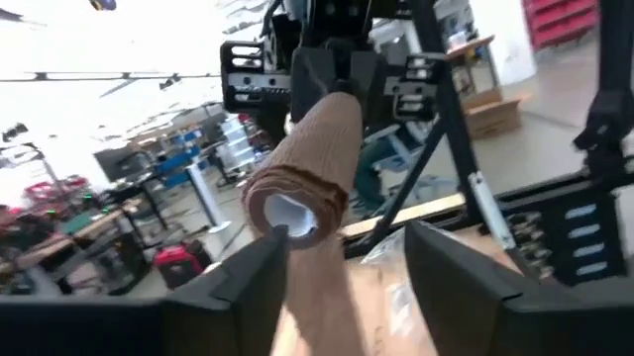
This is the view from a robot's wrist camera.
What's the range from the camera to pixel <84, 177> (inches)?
About 167.4 inches.
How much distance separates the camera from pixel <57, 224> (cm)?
About 326.1 centimeters.
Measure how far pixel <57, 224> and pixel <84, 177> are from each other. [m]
About 1.198 meters.
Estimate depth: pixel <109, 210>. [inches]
About 147.2 inches.
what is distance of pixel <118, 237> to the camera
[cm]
About 372.0 centimeters.
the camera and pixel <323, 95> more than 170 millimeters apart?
Yep.
